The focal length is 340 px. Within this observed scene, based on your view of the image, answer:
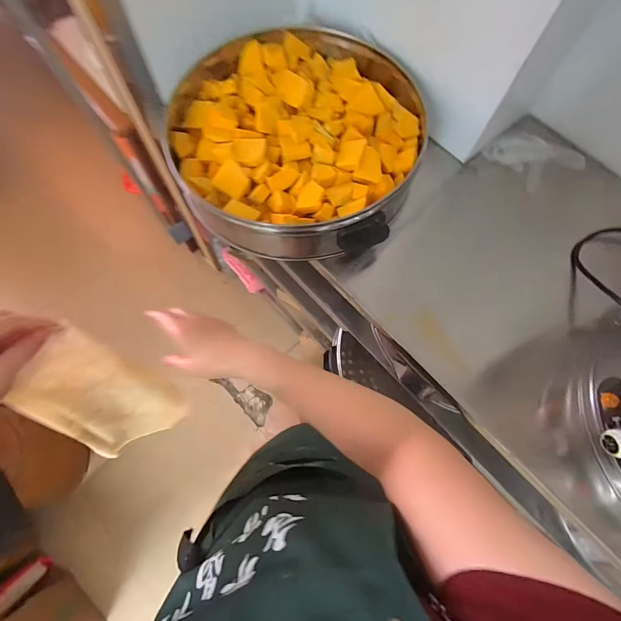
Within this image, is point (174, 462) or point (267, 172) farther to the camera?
point (174, 462)

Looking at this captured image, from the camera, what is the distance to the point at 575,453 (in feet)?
1.987

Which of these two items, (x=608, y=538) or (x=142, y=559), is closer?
(x=608, y=538)

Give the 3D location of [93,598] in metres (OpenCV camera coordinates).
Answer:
(-0.728, 0.964, 1.138)

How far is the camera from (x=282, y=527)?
281 mm

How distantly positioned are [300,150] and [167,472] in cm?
122.9

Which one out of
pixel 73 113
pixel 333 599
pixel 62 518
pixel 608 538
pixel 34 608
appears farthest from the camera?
pixel 73 113

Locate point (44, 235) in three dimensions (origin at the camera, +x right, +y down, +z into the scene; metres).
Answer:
(-1.293, -0.364, 1.651)

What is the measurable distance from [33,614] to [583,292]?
64.51 inches

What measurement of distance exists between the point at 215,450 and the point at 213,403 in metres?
0.187

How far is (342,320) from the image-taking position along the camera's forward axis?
839 mm

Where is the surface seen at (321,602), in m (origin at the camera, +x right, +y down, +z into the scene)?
(0.006, 0.170, 0.198)

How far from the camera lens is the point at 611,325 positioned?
0.611 metres

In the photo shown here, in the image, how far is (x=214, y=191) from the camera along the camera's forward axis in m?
0.637

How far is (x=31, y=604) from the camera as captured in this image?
98.5cm

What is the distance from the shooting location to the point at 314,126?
66.6 centimetres

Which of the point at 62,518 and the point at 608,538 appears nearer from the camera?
the point at 608,538

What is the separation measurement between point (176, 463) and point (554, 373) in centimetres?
126.5

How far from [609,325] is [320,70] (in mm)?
772

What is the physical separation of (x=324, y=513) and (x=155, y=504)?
4.112 ft

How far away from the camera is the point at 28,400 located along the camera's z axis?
36.0cm

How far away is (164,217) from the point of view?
1.294 meters

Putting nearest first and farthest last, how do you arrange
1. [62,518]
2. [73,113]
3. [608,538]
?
[608,538]
[62,518]
[73,113]
